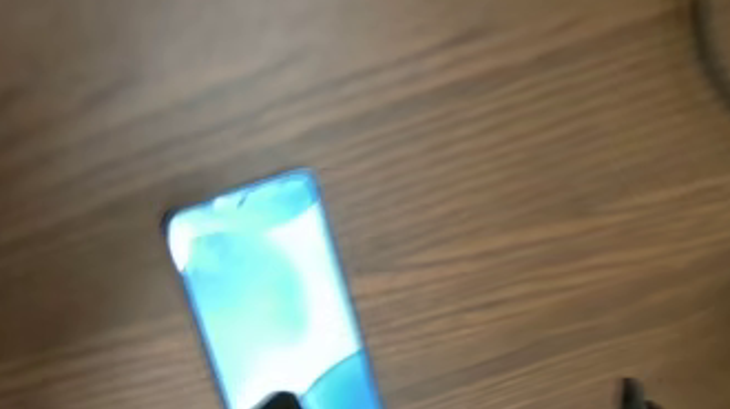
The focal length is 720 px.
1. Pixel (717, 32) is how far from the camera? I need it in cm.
45.5cm
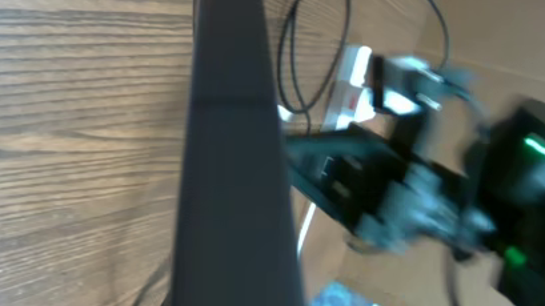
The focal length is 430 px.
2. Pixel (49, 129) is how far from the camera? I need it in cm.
27.1cm
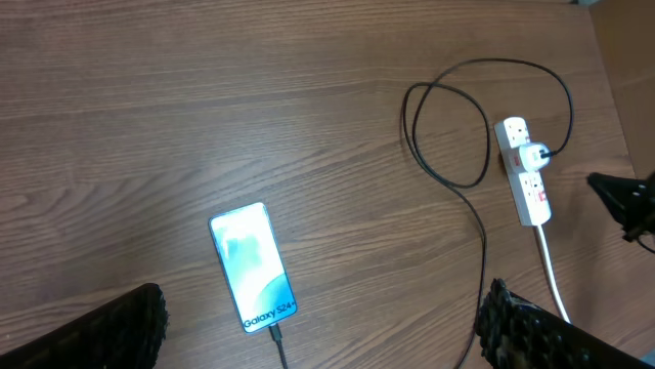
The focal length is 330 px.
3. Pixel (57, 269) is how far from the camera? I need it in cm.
37.1cm
